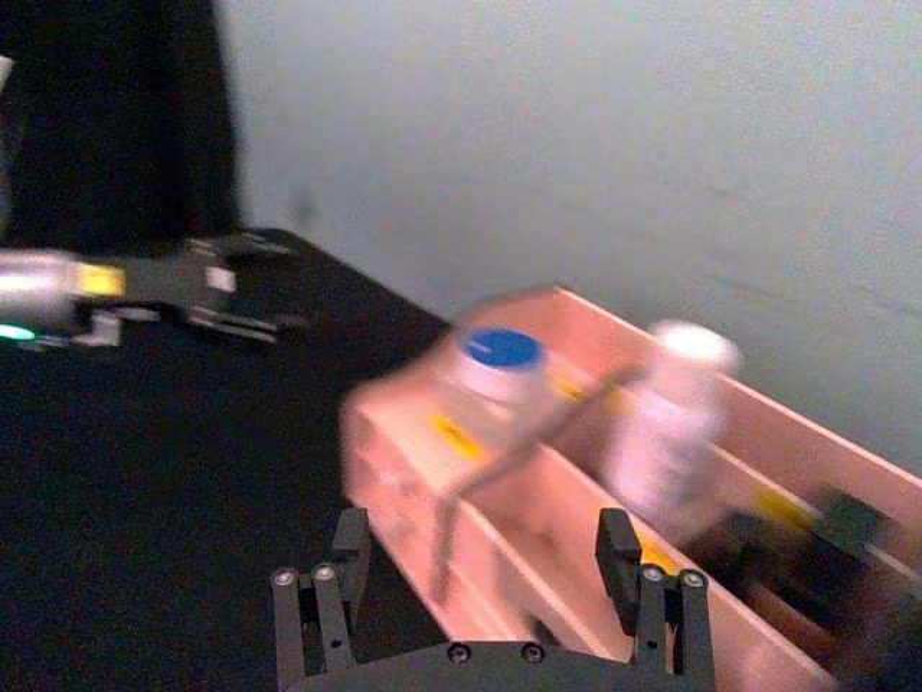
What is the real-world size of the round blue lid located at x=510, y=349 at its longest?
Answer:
about 46 mm
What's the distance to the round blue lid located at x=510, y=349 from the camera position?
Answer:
about 338 mm
